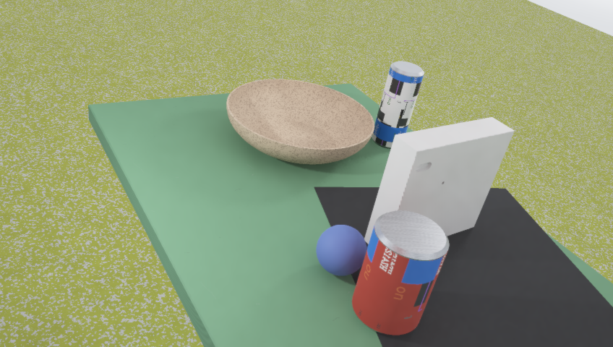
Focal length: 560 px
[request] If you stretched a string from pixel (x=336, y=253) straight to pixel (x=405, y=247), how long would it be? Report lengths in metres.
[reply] 0.103
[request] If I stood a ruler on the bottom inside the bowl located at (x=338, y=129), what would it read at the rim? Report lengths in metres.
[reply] 0.052
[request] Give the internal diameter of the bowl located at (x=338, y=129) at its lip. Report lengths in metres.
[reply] 0.220
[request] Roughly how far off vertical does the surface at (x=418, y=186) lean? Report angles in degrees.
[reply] 0
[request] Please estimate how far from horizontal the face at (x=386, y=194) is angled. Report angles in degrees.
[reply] 90
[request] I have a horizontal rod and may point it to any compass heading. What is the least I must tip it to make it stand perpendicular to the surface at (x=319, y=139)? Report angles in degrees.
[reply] 90
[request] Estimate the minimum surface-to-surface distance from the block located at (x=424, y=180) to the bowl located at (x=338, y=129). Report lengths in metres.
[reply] 0.120
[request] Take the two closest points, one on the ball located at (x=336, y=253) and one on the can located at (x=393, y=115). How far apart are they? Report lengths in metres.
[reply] 0.291
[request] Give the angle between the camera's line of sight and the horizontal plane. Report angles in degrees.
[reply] 32
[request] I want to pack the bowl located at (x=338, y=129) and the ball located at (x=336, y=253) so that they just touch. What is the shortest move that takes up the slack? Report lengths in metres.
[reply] 0.146
